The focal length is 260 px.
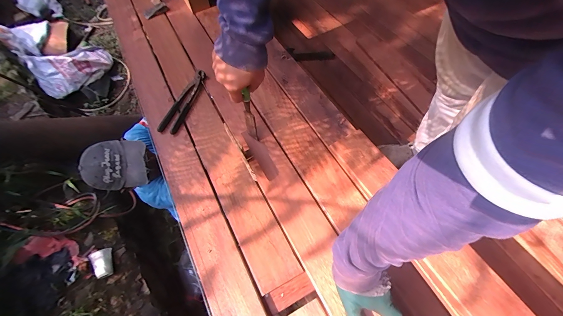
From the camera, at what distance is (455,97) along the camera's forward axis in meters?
0.669

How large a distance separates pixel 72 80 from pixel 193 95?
5.184ft

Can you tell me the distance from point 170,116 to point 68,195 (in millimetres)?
865

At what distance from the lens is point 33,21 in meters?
1.791

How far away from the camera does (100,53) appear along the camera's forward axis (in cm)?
196.9

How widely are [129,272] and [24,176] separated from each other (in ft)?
2.029

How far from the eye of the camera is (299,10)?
150.4 cm

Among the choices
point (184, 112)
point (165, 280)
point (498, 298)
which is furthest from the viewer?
point (165, 280)

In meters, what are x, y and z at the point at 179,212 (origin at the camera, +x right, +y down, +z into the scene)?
(-0.218, 0.116, 0.552)

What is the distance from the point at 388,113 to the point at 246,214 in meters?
0.836

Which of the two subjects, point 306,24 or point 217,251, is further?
point 306,24

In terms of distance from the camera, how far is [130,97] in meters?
1.949

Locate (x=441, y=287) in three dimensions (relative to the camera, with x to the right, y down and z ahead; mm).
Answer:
(278, 224, 449)

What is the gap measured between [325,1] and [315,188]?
141.7 centimetres

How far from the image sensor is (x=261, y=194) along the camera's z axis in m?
0.566

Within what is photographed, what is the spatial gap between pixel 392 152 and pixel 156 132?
80.9cm

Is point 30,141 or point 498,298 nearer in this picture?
point 498,298

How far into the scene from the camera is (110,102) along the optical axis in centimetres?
181.4

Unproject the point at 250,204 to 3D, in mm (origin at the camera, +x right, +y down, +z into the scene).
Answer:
(-68, 100, 558)

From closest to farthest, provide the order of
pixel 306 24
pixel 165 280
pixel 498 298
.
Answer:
pixel 498 298, pixel 165 280, pixel 306 24

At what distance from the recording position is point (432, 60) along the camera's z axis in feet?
4.228

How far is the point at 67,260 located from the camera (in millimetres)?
1063
